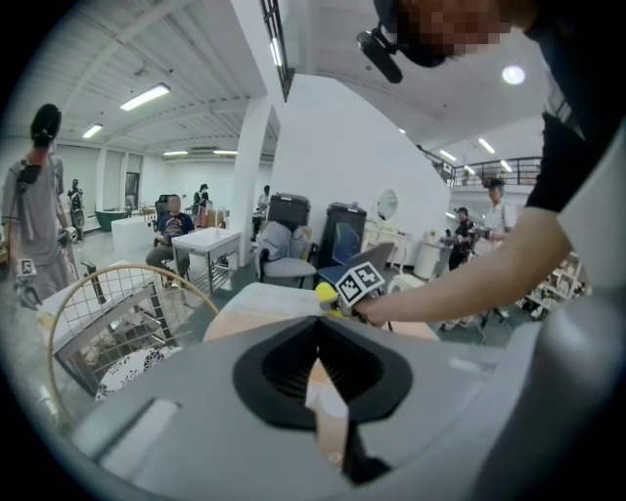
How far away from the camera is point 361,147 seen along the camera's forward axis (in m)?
2.408

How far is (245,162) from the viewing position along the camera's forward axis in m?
1.585

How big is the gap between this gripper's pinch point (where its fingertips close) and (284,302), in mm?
376

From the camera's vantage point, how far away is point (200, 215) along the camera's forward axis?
168.61 inches

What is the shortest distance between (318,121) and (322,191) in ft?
4.349

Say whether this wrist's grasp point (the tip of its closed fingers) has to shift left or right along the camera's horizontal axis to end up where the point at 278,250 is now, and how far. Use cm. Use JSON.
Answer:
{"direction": "left", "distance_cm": 35.2}

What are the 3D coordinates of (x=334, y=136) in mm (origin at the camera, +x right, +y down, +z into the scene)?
(371, -1958, 2324)

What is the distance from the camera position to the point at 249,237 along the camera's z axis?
200.9cm

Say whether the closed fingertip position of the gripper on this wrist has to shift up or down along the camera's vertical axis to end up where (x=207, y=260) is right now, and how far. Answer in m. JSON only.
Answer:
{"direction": "down", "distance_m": 0.105}

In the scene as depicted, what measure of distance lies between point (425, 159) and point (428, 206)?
1.094 metres

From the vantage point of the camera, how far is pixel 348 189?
2.592 meters

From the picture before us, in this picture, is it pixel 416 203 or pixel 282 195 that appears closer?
pixel 282 195

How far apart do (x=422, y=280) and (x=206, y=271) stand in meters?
3.593

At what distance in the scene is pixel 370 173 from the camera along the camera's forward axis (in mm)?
2553

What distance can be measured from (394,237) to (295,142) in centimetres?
246.6

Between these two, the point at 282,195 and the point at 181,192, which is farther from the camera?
the point at 181,192

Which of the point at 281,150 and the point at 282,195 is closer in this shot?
the point at 282,195

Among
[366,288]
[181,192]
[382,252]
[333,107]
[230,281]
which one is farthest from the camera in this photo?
[181,192]

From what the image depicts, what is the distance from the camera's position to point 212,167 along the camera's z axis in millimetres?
4249

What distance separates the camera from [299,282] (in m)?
1.728

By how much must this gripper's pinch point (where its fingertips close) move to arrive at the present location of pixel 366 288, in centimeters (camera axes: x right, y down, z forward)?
(10.4, 4.2, 18.7)

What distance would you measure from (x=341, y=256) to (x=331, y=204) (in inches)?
32.90

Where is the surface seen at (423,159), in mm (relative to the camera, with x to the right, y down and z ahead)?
(2412, -1871, 2535)

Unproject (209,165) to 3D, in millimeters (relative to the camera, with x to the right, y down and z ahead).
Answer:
(-3674, -2758, 4210)

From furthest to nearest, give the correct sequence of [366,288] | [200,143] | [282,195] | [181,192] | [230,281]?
[181,192] > [200,143] > [282,195] > [230,281] > [366,288]

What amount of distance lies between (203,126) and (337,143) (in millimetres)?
3212

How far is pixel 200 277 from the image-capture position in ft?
5.792
